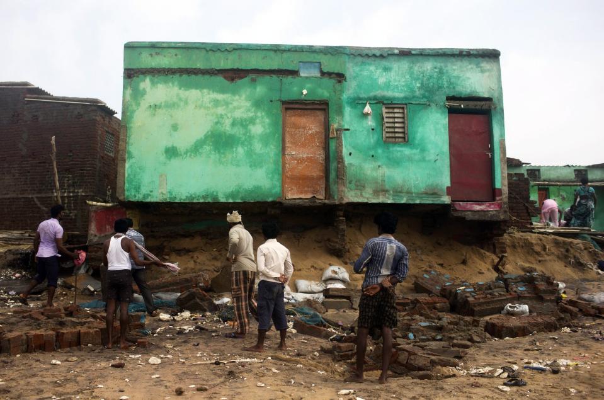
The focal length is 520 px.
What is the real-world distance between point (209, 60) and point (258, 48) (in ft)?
3.98

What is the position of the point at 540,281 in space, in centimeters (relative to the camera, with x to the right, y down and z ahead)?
(432, 148, 941)

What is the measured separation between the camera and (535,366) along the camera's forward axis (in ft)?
18.3

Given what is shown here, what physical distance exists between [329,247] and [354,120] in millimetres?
3114

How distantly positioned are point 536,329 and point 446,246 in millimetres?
5557

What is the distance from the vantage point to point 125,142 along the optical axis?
12172 millimetres

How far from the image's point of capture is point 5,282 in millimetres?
11445

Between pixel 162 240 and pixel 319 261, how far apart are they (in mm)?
3875

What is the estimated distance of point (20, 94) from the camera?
53.7 feet

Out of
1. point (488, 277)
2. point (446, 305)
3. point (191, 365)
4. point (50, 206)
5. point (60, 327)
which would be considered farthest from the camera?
point (50, 206)

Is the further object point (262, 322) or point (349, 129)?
point (349, 129)

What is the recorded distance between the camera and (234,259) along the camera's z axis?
671 cm

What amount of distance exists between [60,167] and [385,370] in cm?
1379

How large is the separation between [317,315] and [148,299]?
2.74 meters

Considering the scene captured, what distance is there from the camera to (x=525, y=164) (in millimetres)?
22312

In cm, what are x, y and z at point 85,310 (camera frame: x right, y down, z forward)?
(-317, 162, 760)

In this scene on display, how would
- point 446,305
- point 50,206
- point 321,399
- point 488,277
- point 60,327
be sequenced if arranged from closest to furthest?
point 321,399, point 60,327, point 446,305, point 488,277, point 50,206

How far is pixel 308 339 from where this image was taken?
7.09 meters

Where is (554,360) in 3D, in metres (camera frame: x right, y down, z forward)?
(2.90, 1.83, 5.96)

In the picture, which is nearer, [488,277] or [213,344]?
[213,344]

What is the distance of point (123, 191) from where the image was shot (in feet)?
39.4

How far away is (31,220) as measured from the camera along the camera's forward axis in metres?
15.8

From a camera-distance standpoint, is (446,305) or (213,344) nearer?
(213,344)
